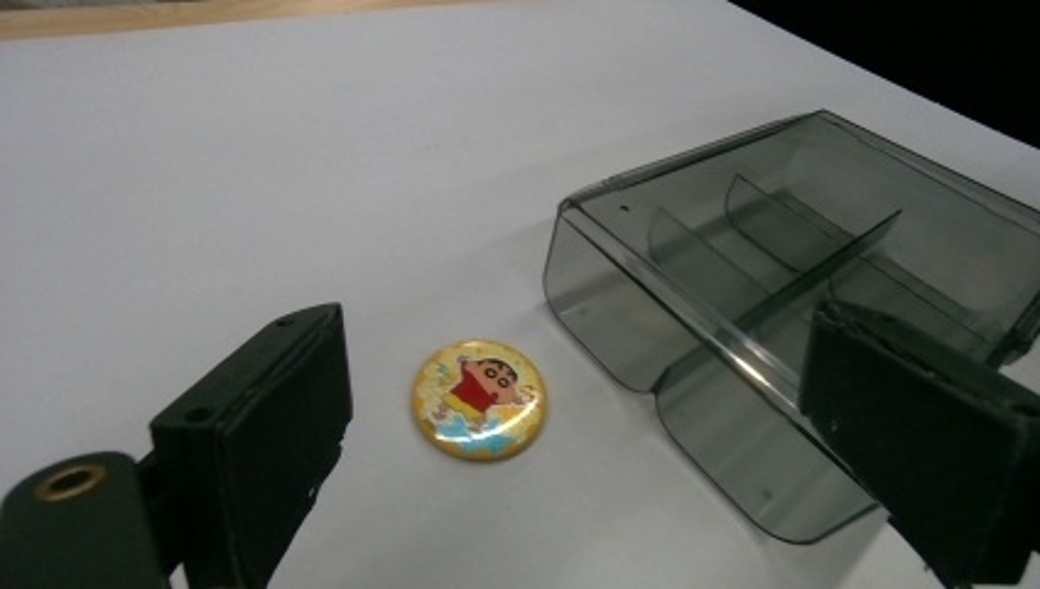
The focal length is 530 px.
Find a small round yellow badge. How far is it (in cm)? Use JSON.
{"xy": [479, 388], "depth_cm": 17.4}
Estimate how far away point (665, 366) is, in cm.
16.6
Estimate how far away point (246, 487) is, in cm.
6.3
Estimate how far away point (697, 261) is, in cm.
24.6
